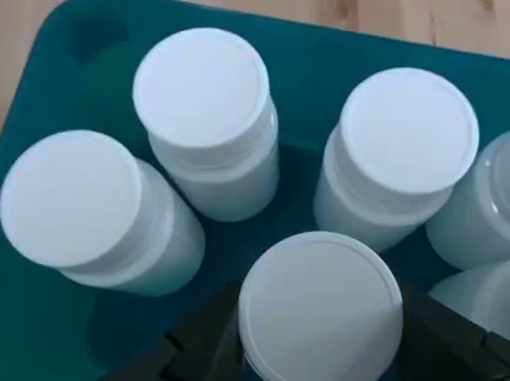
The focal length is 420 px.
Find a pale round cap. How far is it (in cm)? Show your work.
Location: (408, 118)
Edge pixels: (341, 132), (478, 132)
Span in the image = 478 - 341 = 137 px
Real span ≈ 3.5 cm
Distance = focal length × real span / span in the image = 420 × 3.5 / 137 = 10.7 cm
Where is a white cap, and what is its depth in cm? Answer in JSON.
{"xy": [321, 312], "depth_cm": 8.9}
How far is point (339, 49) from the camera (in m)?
0.123
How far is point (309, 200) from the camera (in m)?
0.177
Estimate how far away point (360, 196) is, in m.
0.115
